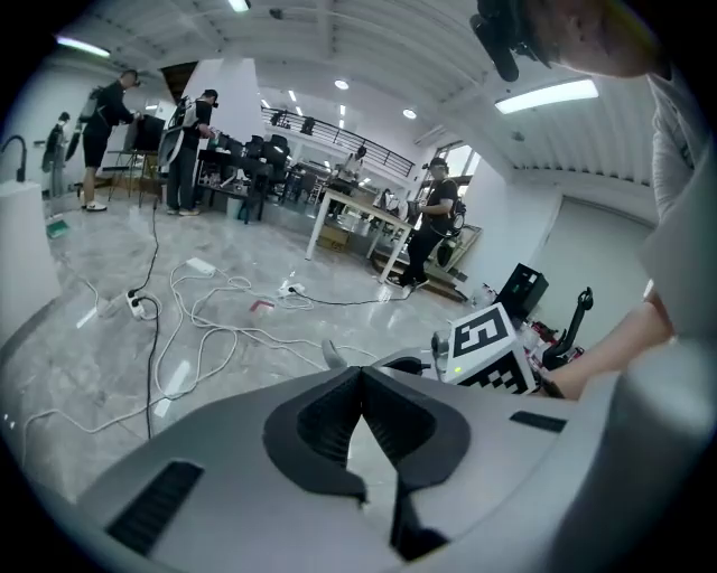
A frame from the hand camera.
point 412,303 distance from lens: 6 feet
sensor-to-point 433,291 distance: 9 feet
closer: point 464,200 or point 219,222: point 219,222
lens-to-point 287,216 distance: 8 feet
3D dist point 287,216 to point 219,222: 3 feet
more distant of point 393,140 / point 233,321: point 393,140
